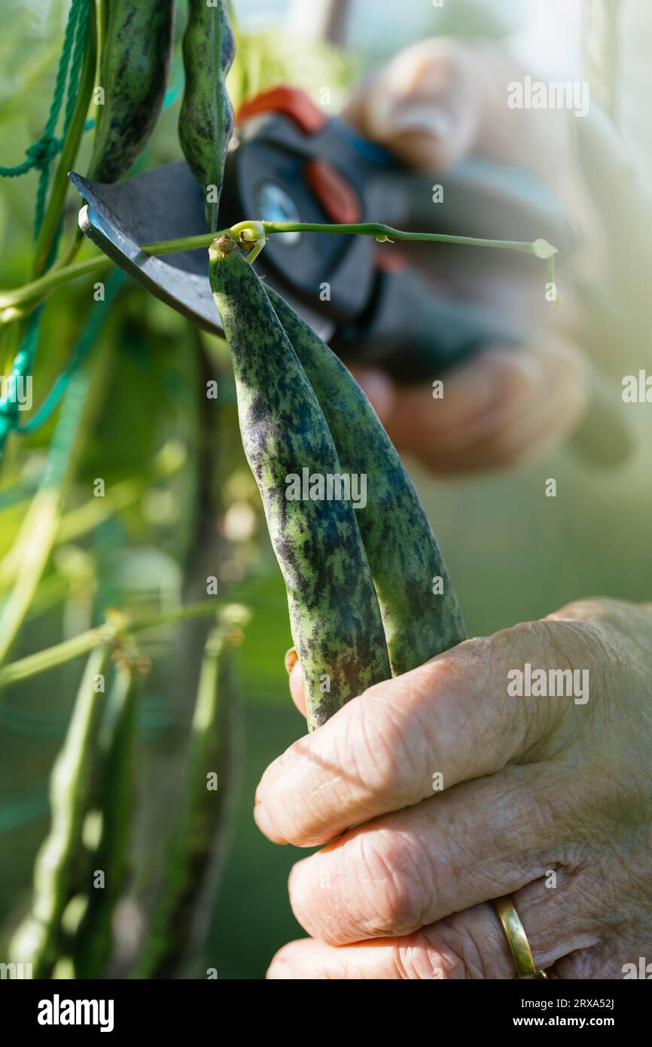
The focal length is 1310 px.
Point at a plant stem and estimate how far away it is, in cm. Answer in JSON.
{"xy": [327, 227], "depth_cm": 21.1}
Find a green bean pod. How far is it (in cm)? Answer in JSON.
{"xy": [305, 517], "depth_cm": 21.7}
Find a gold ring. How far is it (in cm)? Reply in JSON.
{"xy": [517, 939], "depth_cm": 23.7}
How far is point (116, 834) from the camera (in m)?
0.342
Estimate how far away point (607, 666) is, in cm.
25.2
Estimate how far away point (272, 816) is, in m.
0.237
